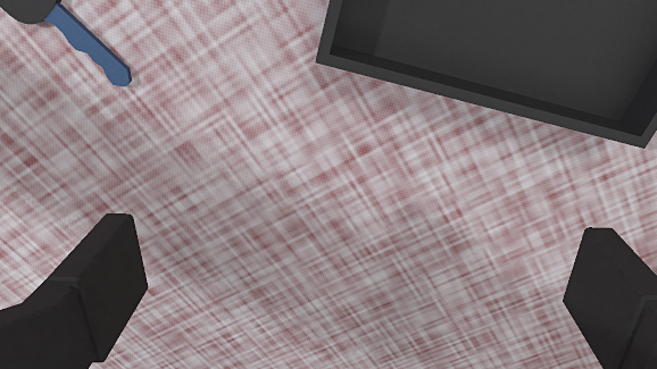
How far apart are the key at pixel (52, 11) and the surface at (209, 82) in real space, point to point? Approximately 0.050 metres.
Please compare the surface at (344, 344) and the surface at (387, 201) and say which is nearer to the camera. The surface at (387, 201).
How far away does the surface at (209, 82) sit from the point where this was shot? Approximately 0.156 metres.
